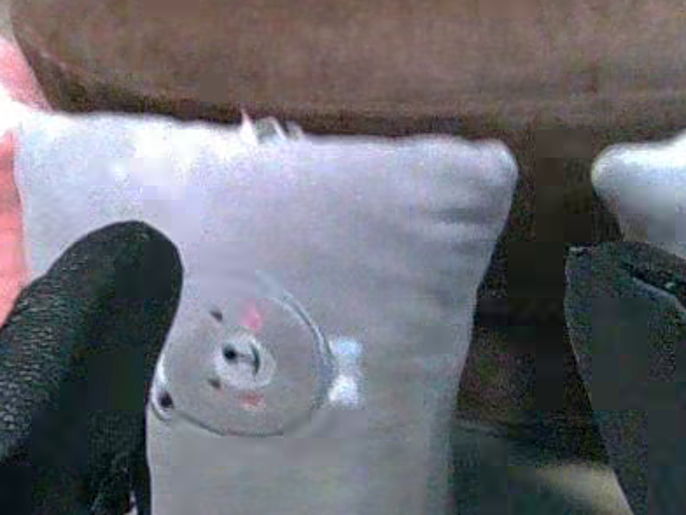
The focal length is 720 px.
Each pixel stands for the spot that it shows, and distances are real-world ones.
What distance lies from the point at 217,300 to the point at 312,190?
0.212 feet

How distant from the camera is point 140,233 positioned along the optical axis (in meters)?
0.09

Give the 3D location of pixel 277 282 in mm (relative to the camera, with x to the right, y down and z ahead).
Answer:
(-28, 11, 307)

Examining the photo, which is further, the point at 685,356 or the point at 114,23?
the point at 114,23

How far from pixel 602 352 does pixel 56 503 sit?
6.6 cm

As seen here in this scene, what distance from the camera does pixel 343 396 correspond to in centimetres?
31.0

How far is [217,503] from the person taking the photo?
0.33 m

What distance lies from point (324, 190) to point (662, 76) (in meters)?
0.16

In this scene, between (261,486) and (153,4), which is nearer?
(261,486)

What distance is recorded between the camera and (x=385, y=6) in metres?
0.36

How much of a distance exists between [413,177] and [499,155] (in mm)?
36

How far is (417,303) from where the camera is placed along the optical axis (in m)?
0.30

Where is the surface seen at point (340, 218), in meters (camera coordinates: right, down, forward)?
(-0.001, -0.017, 0.301)

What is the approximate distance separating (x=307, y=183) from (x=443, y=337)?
0.09 metres

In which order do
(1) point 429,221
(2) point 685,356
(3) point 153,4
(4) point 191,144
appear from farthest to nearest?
(3) point 153,4, (4) point 191,144, (1) point 429,221, (2) point 685,356

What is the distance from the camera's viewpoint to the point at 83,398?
6.8cm

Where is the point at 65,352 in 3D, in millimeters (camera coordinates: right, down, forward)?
(-26, 9, 66)

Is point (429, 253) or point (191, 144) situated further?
point (191, 144)

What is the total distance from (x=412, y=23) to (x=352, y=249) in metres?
0.13

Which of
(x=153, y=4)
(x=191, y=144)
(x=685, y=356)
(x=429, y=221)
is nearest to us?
(x=685, y=356)

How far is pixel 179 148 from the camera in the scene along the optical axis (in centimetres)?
34.7

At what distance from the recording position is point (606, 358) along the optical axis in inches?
3.63

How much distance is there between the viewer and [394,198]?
0.30 meters
